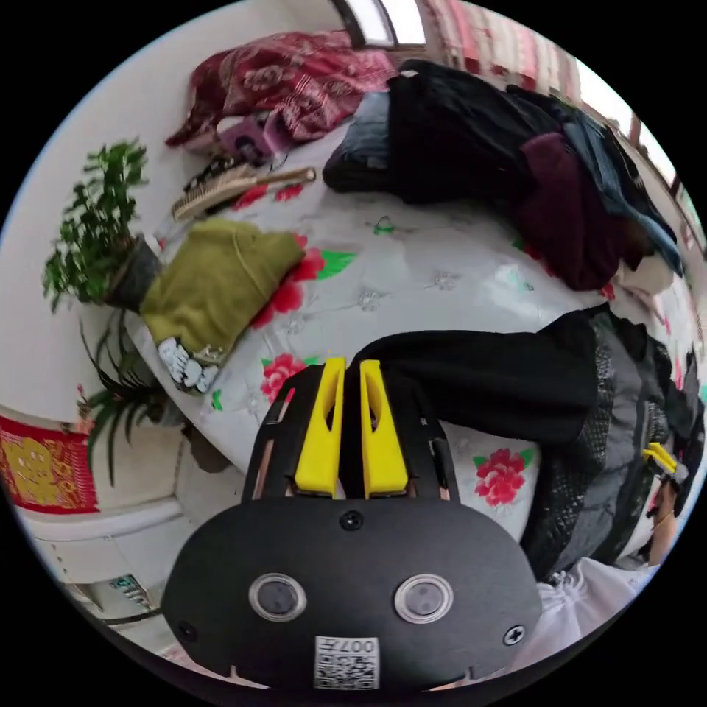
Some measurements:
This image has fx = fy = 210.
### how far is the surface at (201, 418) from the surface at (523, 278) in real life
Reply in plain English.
675 millimetres

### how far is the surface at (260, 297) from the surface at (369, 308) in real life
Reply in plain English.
190 millimetres

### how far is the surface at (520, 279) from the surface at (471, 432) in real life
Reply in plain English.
284 millimetres

